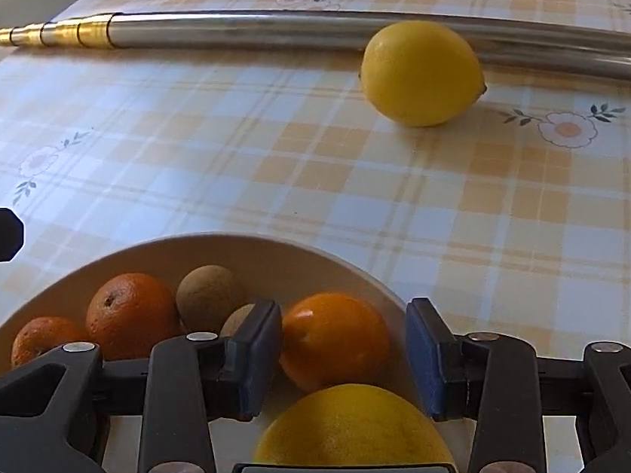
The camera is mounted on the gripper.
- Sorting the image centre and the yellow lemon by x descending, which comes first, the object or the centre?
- the object
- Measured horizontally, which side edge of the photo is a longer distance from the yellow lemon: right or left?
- left
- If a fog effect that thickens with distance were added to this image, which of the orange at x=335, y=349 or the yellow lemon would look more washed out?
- the yellow lemon
